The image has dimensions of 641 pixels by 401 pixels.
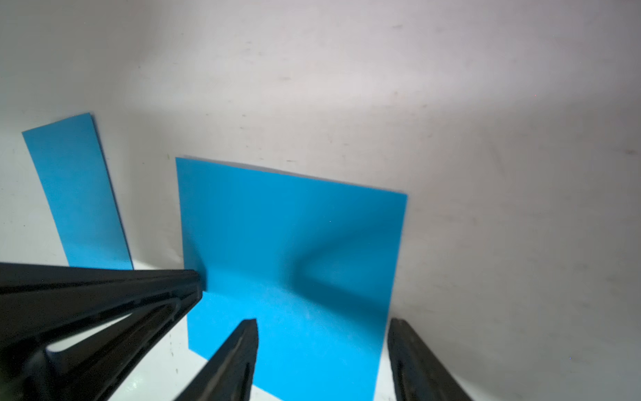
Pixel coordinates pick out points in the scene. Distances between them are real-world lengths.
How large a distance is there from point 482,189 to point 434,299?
42 millimetres

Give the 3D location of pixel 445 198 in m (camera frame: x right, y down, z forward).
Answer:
(0.044, -0.001, 0.082)

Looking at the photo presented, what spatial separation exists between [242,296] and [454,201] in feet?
0.362

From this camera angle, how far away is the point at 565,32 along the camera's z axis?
0.064m

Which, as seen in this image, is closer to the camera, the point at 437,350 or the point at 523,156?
the point at 523,156

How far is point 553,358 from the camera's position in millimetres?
79

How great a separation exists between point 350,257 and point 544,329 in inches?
2.67

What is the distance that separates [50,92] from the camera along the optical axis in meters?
0.158

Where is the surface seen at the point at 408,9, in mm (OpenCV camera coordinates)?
(28, -57, 75)

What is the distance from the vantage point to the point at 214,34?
101 millimetres

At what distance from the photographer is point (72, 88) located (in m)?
0.147

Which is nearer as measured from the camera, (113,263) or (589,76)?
(589,76)

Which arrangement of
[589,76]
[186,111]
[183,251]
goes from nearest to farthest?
[589,76]
[186,111]
[183,251]

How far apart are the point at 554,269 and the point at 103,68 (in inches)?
8.90

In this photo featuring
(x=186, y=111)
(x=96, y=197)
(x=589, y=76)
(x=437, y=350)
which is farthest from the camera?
(x=96, y=197)

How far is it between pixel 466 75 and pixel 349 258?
7.3 cm

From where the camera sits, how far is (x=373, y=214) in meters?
0.092

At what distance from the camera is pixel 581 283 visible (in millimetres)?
72

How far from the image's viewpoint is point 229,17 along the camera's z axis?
0.317 feet

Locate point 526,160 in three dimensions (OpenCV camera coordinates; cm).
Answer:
(6.3, -1.1, 7.2)

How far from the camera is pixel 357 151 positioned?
89 mm

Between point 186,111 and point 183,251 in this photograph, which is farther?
point 183,251

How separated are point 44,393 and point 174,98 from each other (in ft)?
0.388
